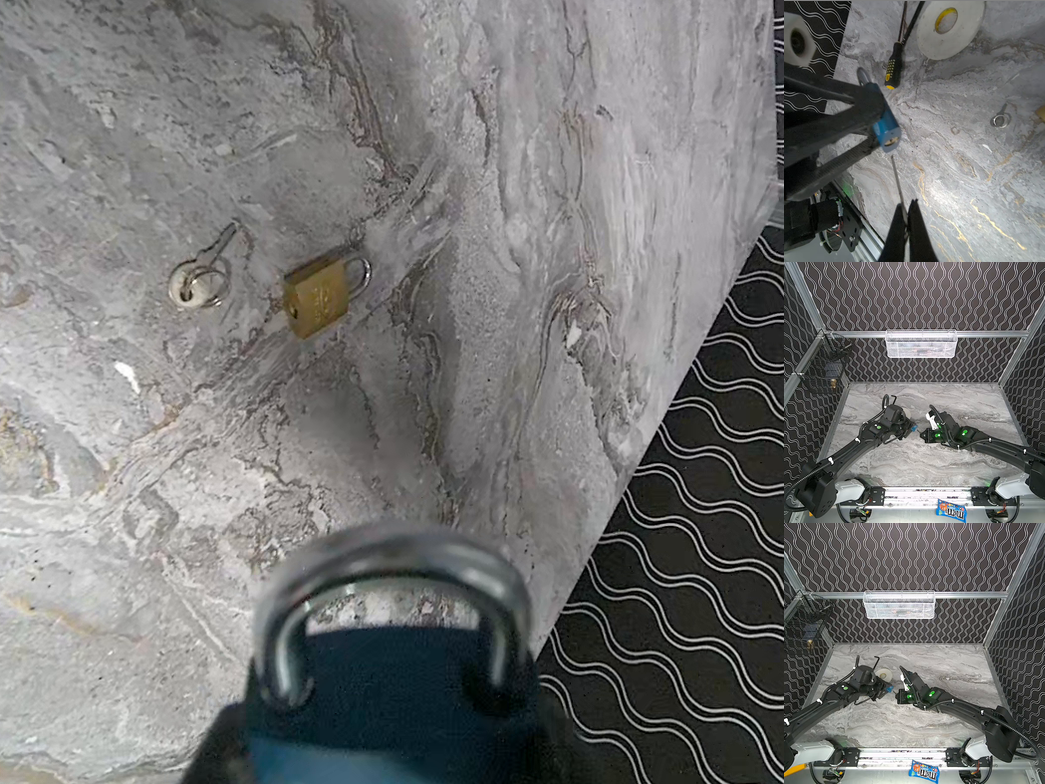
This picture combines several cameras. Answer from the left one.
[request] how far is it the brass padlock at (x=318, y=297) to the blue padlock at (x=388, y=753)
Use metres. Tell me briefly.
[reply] They're about 0.201 metres apart.
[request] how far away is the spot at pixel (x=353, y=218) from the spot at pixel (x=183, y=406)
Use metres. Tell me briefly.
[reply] It's about 0.098 metres.
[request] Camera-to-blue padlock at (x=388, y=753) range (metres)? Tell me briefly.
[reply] The blue padlock at (x=388, y=753) sits about 0.082 metres away.
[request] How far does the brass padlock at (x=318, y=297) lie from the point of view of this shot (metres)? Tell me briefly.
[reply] Depth: 0.265 metres.
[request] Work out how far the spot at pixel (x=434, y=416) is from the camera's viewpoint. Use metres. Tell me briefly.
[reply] 0.380 metres from the camera.
